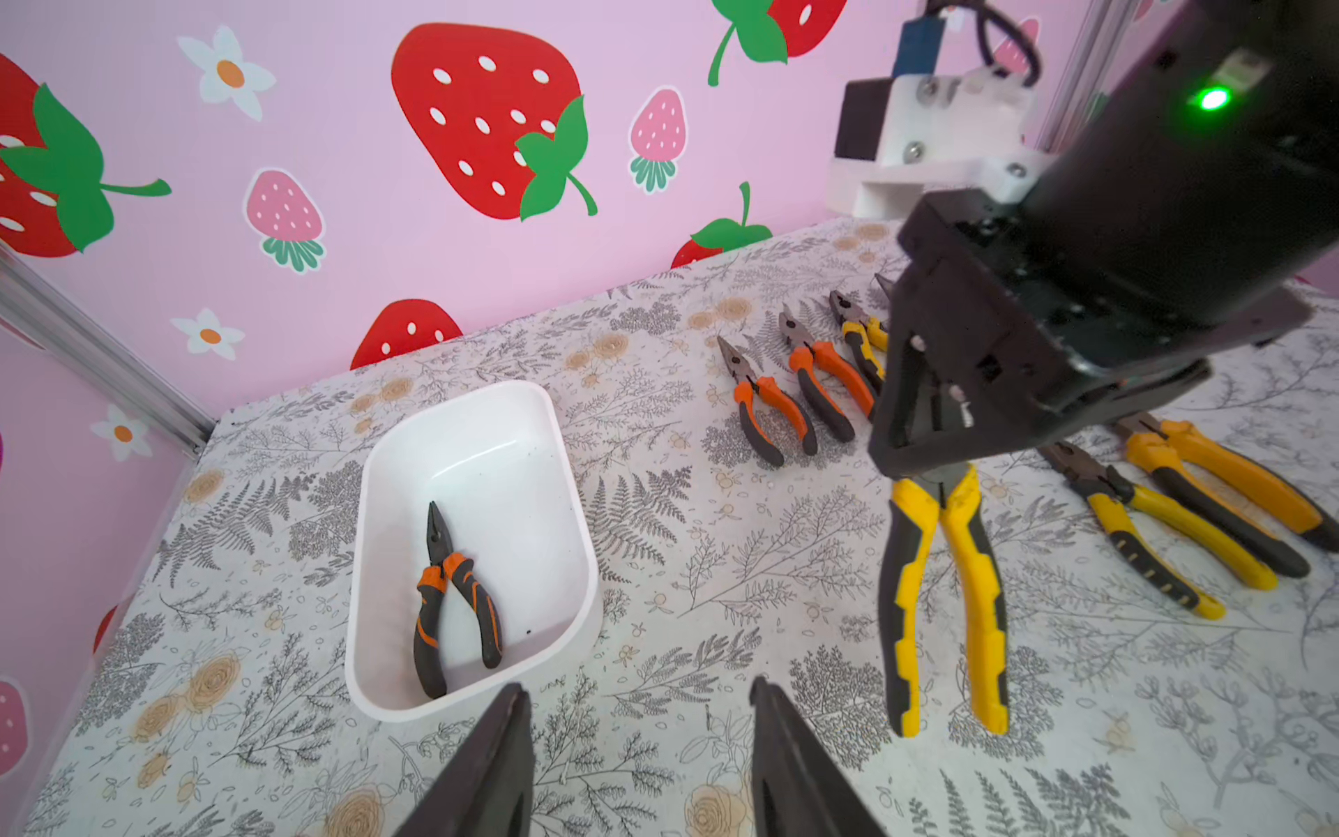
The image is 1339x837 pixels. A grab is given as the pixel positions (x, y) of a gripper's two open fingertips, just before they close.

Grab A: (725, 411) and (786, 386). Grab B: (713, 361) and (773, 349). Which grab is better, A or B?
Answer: A

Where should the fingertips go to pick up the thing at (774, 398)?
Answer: [[724, 408], [785, 384]]

